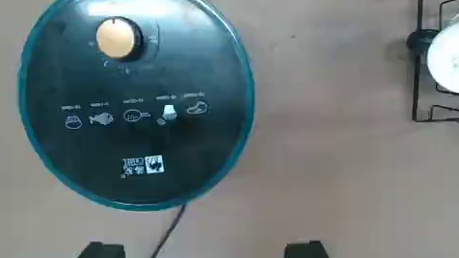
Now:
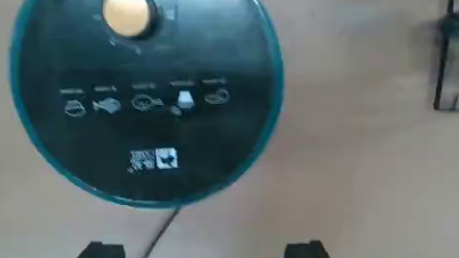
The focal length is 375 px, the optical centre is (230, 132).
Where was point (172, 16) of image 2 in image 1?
[155, 41]
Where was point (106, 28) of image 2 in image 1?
[99, 52]
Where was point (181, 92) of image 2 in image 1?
[166, 106]
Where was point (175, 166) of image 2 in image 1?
[161, 170]
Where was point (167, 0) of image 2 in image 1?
[151, 27]
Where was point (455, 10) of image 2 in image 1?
[423, 28]
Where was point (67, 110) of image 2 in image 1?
[66, 124]
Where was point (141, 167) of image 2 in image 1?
[132, 172]
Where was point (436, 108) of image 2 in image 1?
[414, 119]
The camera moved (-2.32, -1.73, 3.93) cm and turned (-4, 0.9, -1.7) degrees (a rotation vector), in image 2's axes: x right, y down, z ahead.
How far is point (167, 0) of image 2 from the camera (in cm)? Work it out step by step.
Match in image 1: (151, 27)
Lens distortion: small
Corrected for the turn = (151, 27) rotated by (4, -0.9, 1.7) degrees = (147, -5)
Shift in x = 147 - 167 = -20 px
Pixels from centre = 147 - 230 = -83 px
Depth = (focal length * move right - pixels from centre * move ahead) / shift = (375 * (-2.32) - (-83) * 3.93) / (-20) = (-870 - (-326.19)) / (-20) = -543.81 / (-20) = 27.2 cm
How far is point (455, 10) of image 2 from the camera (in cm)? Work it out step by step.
Match in image 1: (423, 28)
Lens distortion: small
Corrected for the turn = (423, 28) rotated by (4, -0.9, 1.7) degrees = (423, 6)
Shift in x = 423 - 455 = -32 px
Pixels from centre = 423 - 230 = 193 px
Depth = (focal length * move right - pixels from centre * move ahead) / shift = (375 * (-2.32) - 193 * 3.93) / (-32) = (-870 - 758.49) / (-32) = -1628.49 / (-32) = 50.9 cm
